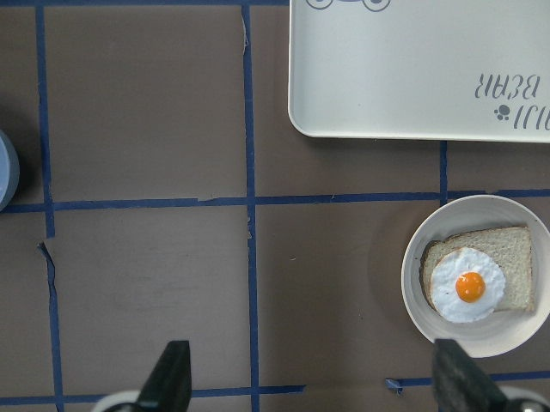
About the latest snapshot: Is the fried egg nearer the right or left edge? Right.
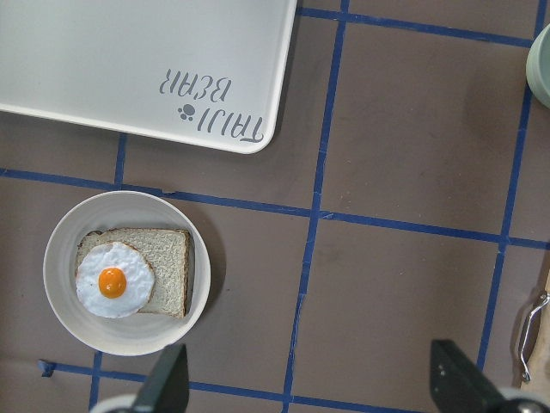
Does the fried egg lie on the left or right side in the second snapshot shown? Left.
